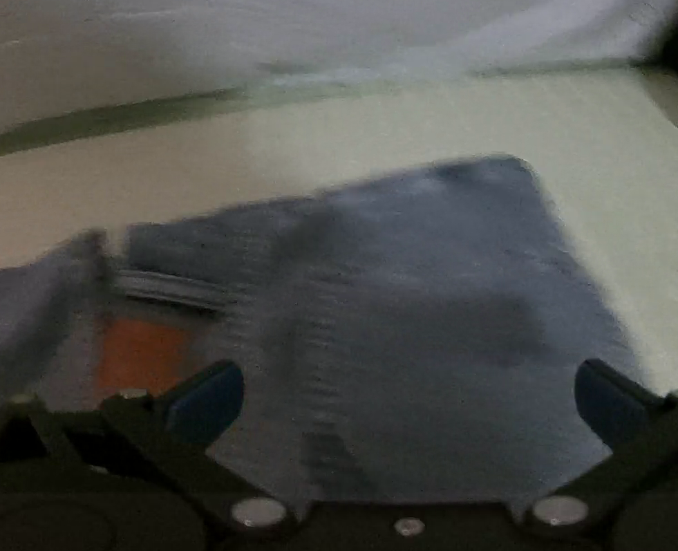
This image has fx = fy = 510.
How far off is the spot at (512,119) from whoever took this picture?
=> 0.453 m
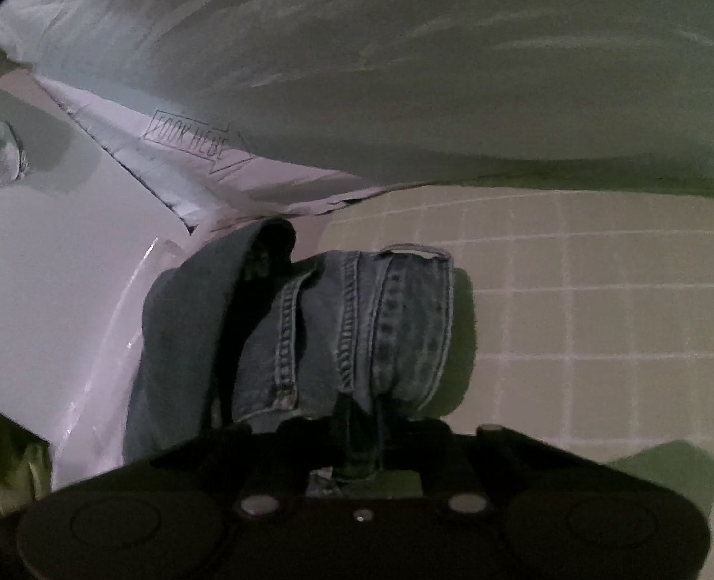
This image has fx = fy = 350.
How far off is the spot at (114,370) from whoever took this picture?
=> 0.341 m
